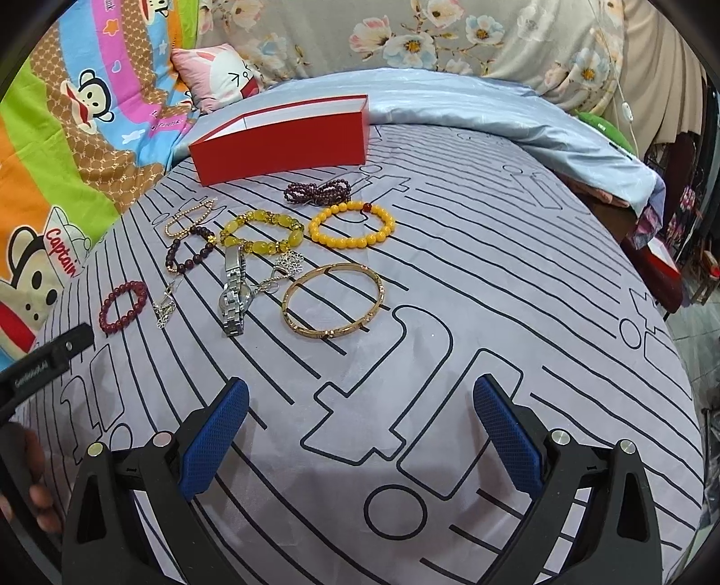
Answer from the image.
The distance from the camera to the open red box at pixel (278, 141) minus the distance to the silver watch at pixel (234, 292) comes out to 114mm.
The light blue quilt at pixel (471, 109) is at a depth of 425mm.
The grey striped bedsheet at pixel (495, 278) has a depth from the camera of 166mm.
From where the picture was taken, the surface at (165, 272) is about 202mm away.
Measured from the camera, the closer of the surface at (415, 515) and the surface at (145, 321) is the surface at (415, 515).
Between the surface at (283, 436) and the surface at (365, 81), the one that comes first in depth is the surface at (283, 436).
